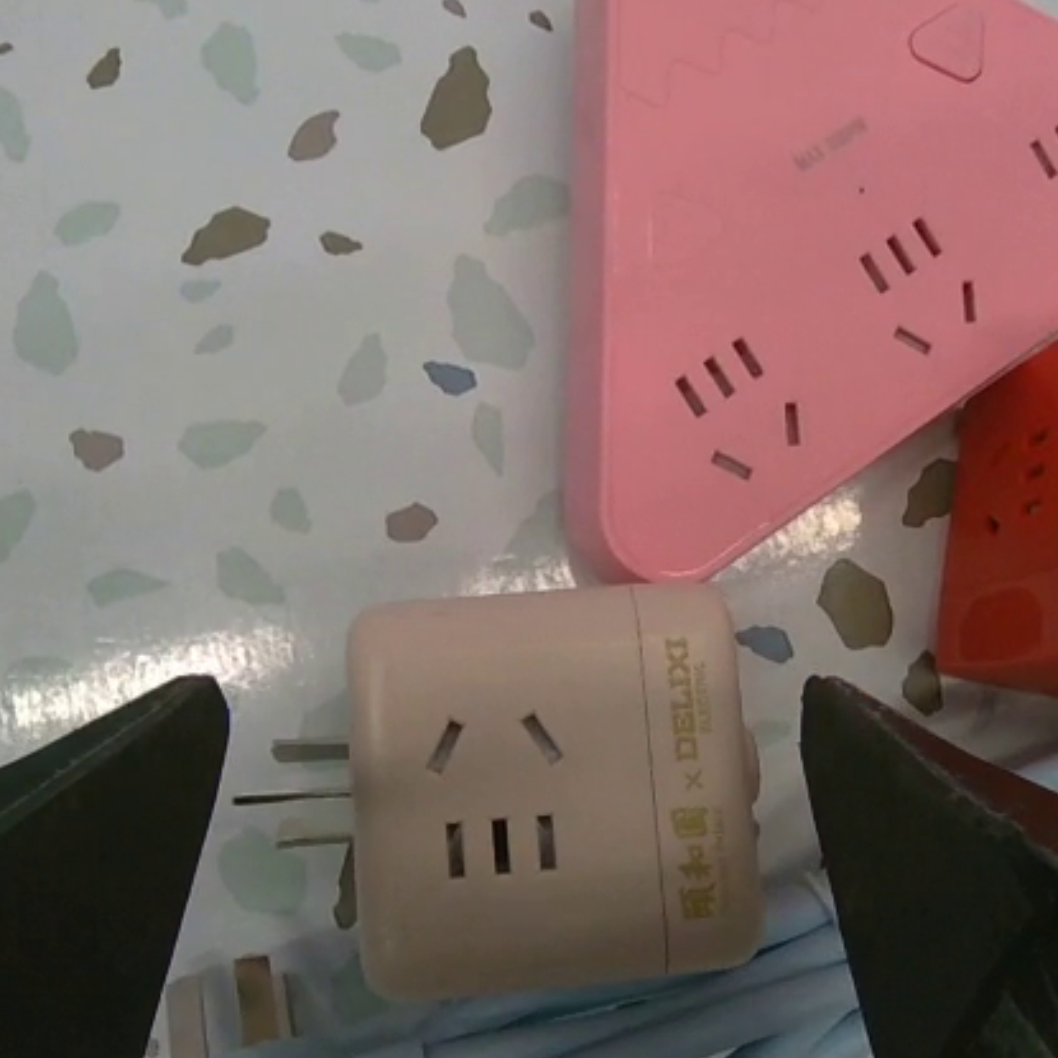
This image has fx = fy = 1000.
1. What's the depth of the pale beige plastic cube adapter near x=557, y=760 in this frame, in cm? Digits only.
14.1
2. Does the pale beige plastic cube adapter near x=557, y=760 fit in 3.1 centimetres of space side to side? Answer yes or no.
No
